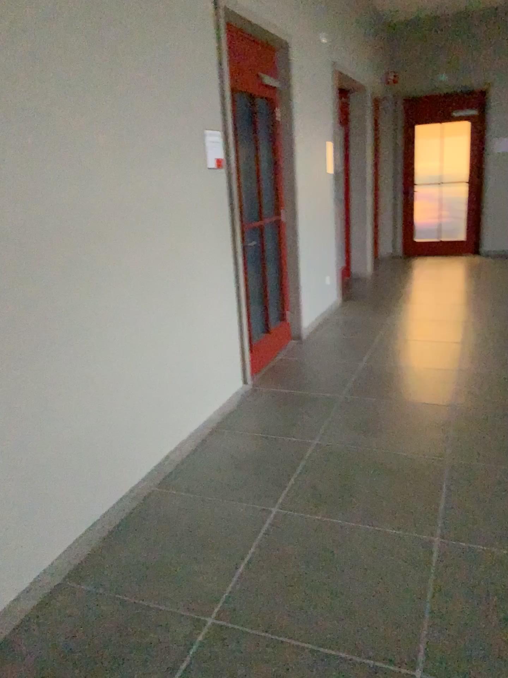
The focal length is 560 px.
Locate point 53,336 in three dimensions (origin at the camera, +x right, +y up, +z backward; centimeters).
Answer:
(-76, -2, -213)

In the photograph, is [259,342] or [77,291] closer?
[77,291]

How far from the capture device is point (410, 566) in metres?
2.11

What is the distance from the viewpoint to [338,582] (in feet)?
6.73

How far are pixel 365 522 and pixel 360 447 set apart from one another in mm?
671

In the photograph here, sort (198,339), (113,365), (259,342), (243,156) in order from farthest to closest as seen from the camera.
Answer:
(259,342)
(243,156)
(198,339)
(113,365)

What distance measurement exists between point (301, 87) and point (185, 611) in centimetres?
430

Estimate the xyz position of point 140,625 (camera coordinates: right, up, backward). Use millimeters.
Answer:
(-383, -996, -1907)

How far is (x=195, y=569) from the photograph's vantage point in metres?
2.17

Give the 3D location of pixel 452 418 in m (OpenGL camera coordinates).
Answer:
(1.18, -0.51, -3.31)

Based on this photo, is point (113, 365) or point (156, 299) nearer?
point (113, 365)

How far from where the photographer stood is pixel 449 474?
273 centimetres

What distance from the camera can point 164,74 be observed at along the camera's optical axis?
9.13 feet

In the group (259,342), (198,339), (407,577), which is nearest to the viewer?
(407,577)

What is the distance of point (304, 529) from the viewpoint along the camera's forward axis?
2.36 meters

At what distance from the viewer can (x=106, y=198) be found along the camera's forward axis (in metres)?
2.39

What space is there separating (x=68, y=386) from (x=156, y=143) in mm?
1280

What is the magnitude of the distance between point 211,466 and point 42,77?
6.35ft

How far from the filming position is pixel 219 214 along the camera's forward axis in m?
3.46

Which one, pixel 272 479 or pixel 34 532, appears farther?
pixel 272 479

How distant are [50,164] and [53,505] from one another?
1.29 meters

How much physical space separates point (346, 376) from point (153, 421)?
1.72 m

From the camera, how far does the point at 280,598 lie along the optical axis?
78.3 inches
